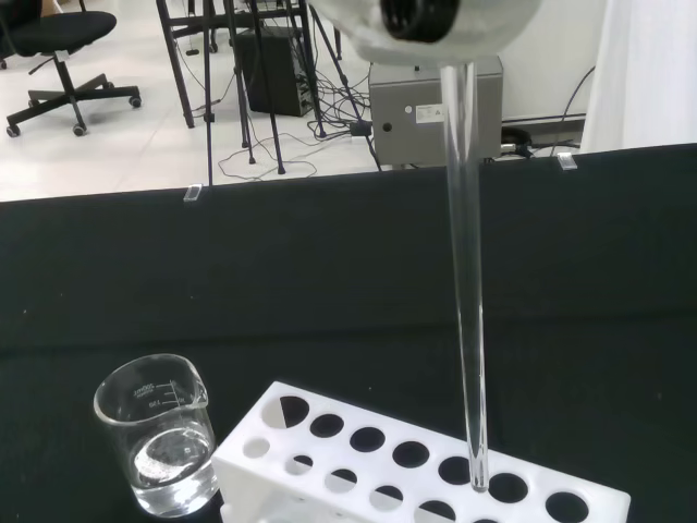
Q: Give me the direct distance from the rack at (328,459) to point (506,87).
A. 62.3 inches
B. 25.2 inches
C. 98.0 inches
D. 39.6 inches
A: C
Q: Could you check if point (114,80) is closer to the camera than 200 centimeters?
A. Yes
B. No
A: B
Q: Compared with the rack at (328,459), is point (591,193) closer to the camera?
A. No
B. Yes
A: A
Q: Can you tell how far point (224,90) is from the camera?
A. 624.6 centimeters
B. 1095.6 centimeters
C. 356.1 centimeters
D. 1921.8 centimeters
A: C
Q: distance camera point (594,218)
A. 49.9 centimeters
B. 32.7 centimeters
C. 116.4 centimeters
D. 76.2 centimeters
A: D
